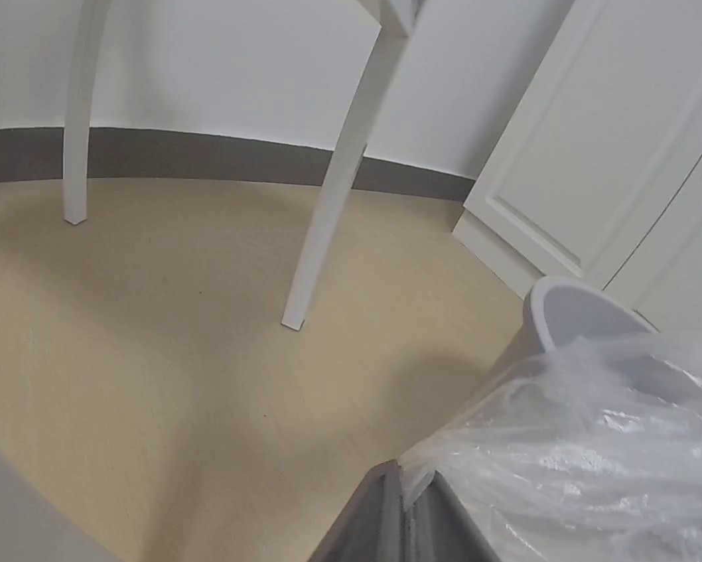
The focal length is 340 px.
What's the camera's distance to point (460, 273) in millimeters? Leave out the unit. 734
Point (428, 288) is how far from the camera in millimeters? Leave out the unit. 639
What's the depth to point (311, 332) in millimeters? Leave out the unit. 449
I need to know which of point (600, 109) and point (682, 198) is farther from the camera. point (600, 109)
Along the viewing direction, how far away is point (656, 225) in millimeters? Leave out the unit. 479
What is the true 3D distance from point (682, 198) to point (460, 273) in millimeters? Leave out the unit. 477
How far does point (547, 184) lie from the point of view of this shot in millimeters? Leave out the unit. 655
